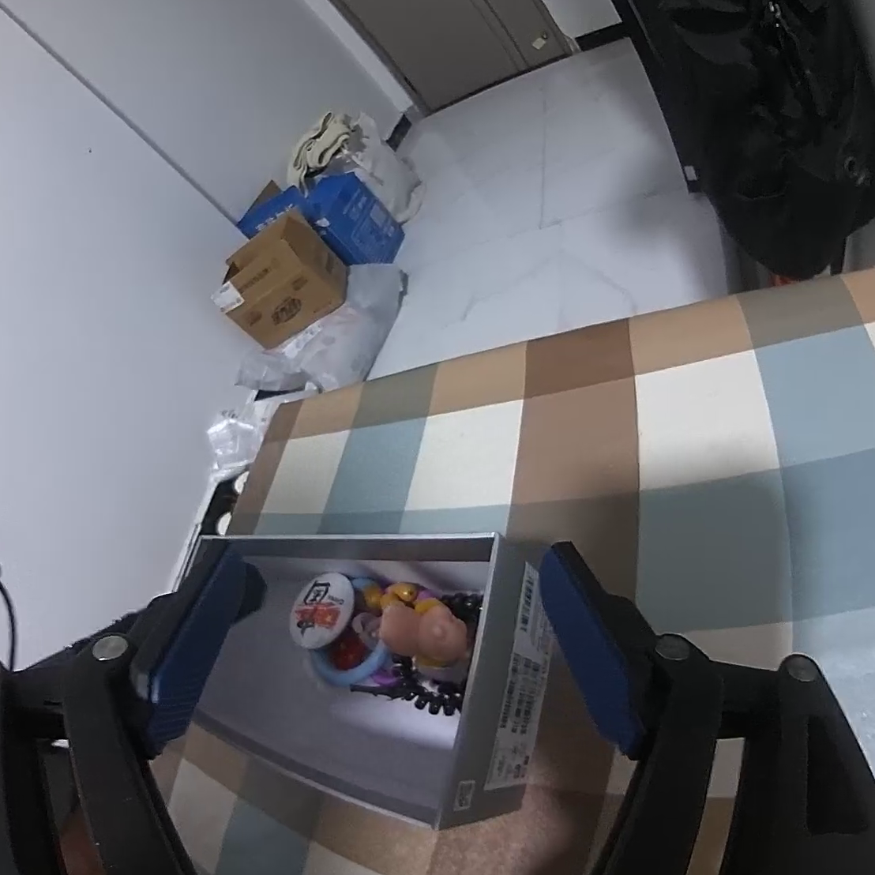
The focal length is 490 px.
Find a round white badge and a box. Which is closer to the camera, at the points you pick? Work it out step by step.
Round white badge: pixel (321, 615), depth ≈ 22.1 cm
Box: pixel (286, 280), depth ≈ 106.9 cm
Depths: 22.1 < 106.9
Answer: round white badge
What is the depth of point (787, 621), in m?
0.117
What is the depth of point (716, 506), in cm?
16.0
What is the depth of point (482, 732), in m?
0.122
